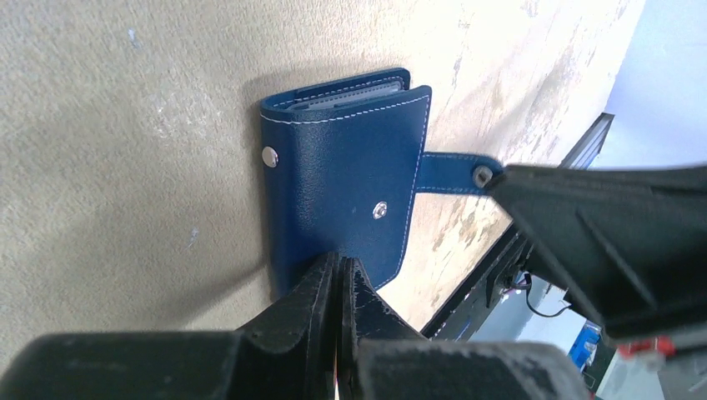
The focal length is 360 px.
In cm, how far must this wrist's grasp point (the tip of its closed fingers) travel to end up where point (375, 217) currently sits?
2.5

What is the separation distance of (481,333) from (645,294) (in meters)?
0.393

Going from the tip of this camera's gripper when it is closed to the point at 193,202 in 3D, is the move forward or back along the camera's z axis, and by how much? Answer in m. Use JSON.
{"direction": "back", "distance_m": 0.040}

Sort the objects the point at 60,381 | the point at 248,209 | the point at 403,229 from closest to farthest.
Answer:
the point at 60,381, the point at 248,209, the point at 403,229

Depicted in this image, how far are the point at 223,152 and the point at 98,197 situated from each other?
3.4 centimetres

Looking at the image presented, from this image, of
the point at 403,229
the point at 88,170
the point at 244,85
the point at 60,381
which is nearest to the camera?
the point at 60,381

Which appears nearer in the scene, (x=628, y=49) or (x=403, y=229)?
(x=403, y=229)

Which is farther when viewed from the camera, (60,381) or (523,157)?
(523,157)

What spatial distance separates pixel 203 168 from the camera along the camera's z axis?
4.18 inches

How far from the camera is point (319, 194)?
0.127 meters

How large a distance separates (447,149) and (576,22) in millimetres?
188

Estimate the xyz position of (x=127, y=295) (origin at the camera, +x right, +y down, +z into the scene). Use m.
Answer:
(-0.069, 0.027, 0.105)

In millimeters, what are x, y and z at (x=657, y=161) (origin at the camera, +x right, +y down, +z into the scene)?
(493, -69, 585)

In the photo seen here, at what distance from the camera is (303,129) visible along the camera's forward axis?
0.110m

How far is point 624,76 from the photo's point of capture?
0.542 meters

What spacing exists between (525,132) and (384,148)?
225 millimetres

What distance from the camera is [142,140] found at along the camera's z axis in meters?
0.091

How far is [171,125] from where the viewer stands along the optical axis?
0.310ft

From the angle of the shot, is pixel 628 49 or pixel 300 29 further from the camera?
pixel 628 49

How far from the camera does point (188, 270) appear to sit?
11.7 centimetres

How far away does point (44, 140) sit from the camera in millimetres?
76

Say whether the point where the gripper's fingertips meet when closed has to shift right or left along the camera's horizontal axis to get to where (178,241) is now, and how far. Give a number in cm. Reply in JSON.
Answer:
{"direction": "left", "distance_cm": 4.8}

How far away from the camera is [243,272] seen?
13.6 cm

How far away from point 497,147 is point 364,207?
0.566 feet

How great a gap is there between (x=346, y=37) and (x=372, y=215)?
0.232ft

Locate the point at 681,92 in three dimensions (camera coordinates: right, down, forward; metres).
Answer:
(0.466, -0.160, 0.512)

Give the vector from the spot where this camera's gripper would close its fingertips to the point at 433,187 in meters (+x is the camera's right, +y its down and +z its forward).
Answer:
(0.044, -0.032, 0.027)
